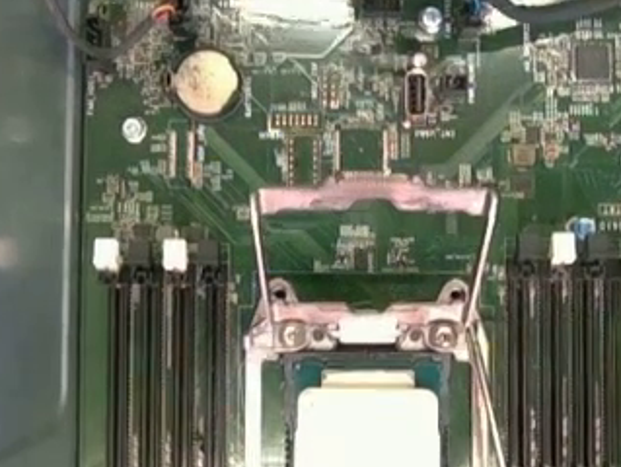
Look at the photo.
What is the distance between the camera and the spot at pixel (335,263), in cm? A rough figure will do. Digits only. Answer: 24
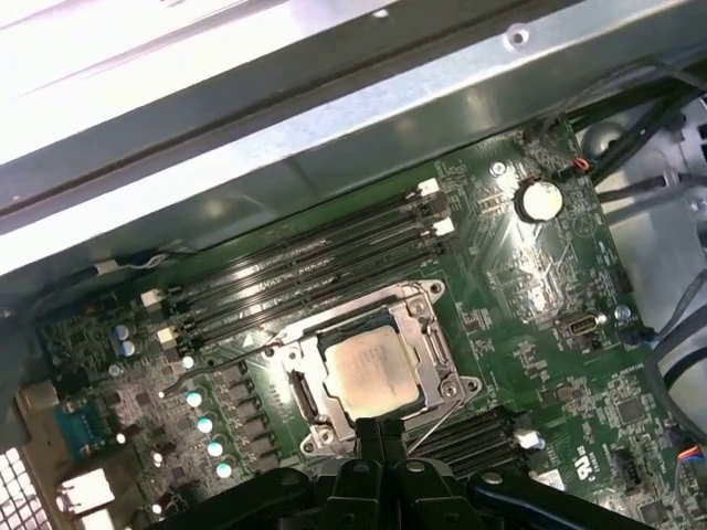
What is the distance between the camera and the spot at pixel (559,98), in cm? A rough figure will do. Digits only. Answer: 19
